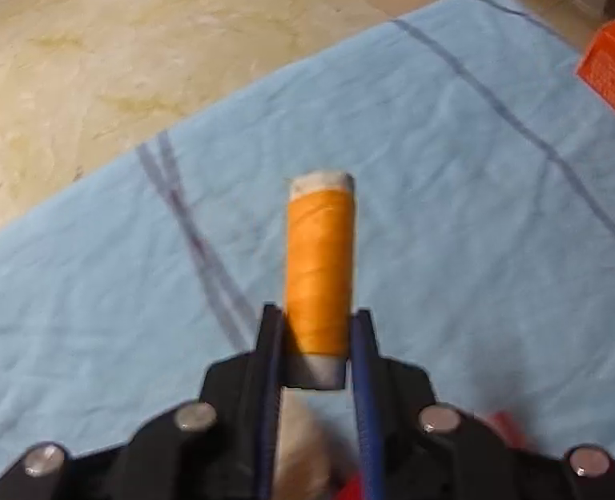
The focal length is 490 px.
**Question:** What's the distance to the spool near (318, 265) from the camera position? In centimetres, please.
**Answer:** From the viewpoint of this photo, the spool near (318, 265) is 12.0 cm away.

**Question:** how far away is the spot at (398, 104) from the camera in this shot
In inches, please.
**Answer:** Looking through the camera, the spot at (398, 104) is about 9.6 in away.

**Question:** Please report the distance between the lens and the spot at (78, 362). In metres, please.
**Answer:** The distance from the camera to the spot at (78, 362) is 0.209 m.

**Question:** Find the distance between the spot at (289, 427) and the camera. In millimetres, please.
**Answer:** The spot at (289, 427) has a depth from the camera of 162 mm.

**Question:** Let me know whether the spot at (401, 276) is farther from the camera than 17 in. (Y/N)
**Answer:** N

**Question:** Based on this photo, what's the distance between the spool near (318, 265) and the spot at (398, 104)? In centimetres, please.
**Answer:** distance from the spool near (318, 265) to the spot at (398, 104) is roughly 15.3 cm

